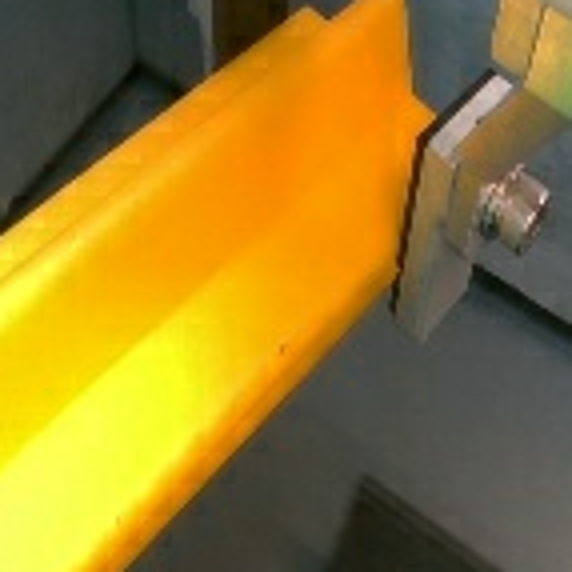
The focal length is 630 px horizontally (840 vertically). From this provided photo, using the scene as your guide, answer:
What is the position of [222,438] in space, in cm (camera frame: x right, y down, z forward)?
(-1.3, 2.2, 12.2)

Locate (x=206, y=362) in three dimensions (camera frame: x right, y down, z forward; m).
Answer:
(-0.016, 0.011, 0.123)

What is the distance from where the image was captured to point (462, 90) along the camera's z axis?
1.040ft

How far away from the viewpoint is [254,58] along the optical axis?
0.146 meters

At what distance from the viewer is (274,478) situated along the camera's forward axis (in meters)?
0.269

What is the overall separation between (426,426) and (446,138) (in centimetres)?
18.9

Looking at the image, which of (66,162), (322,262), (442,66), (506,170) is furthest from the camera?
(66,162)

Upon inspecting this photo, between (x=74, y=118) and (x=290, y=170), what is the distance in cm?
24.3

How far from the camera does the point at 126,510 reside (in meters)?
0.112

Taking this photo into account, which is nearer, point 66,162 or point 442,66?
point 442,66

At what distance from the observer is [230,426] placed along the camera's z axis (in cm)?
12.3

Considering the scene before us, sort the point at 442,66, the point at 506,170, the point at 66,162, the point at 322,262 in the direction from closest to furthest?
the point at 506,170 < the point at 322,262 < the point at 442,66 < the point at 66,162

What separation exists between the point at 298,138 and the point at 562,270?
0.704 feet

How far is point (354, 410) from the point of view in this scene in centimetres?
28.7

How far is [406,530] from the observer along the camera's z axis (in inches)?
8.91

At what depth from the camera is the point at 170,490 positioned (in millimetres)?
116

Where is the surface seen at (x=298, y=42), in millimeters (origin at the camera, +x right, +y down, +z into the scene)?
(3, -42, 147)

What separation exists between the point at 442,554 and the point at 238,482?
89 mm

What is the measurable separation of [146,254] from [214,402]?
0.083ft

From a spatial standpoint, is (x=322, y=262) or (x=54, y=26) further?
(x=54, y=26)

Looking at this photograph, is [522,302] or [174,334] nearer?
[174,334]

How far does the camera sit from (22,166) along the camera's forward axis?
0.324 m
